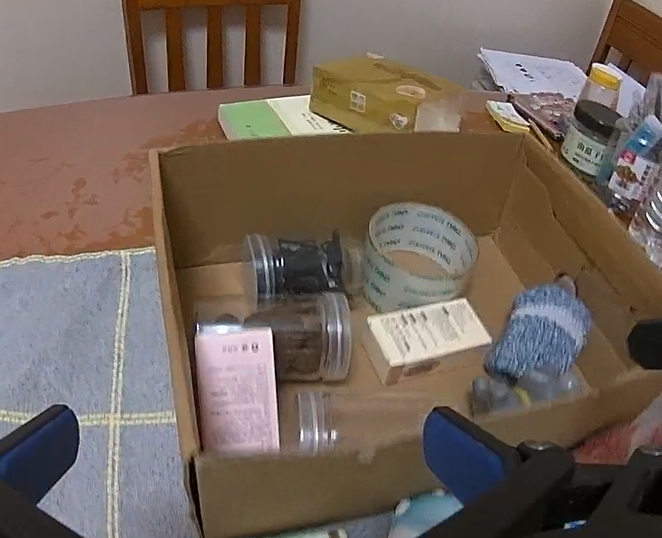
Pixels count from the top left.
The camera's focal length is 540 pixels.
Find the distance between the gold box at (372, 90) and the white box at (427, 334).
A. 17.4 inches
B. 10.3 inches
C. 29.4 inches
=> B.
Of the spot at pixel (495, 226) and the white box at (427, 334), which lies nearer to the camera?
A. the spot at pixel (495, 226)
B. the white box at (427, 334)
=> B.
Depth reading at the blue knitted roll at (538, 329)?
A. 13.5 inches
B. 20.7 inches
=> A.
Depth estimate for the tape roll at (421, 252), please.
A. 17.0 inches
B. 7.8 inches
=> A.
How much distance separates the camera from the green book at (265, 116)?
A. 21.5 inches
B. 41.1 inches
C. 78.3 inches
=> A.
